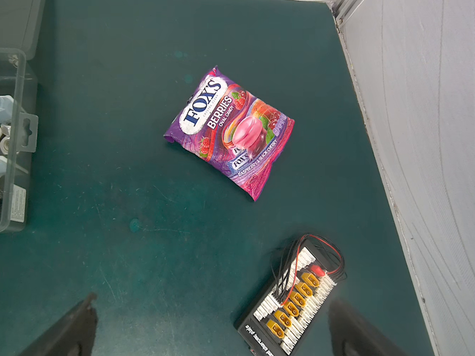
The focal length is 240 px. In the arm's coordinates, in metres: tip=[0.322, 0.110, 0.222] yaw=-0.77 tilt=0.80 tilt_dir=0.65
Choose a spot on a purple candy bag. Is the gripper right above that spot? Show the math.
Purple candy bag: pixel (228, 127)
Going straight down, the gripper lands at: (183, 278)
Gap right in the image ≈ 0.052 m
Gap up in the image ≈ 0.177 m
Image right, in the arm's axes = (cos(yaw), sin(yaw)) = (cos(-0.77), sin(-0.77)) = (0.718, -0.696)
Image up, in the arm's axes = (-sin(yaw), cos(yaw)) = (0.696, 0.718)
Move = gap right × image right + gap up × image up = 0.052 × (0.718, -0.696) + 0.177 × (0.696, 0.718) = (0.161, 0.091) m
Target = tip + move = (0.322, 0.110) + (0.161, 0.091) = (0.483, 0.201) m
Length of the move = √(0.161² + 0.091²) = 0.185 m
Lined up (within 0.02 m)? 0.185 ≥ 0.02, so no
